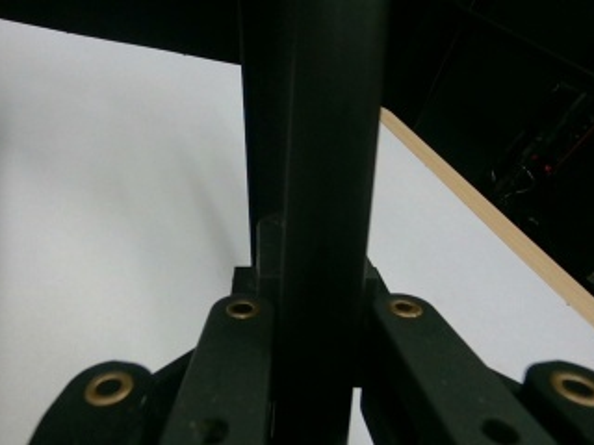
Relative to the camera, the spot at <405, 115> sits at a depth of 62.7 inches.
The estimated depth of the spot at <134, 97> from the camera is 13.9 inches.
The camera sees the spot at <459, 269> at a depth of 13.3 inches.
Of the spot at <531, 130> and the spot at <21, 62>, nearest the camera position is the spot at <21, 62>.
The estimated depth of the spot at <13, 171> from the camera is 9.2 inches.
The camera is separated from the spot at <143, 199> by 10.2 inches.
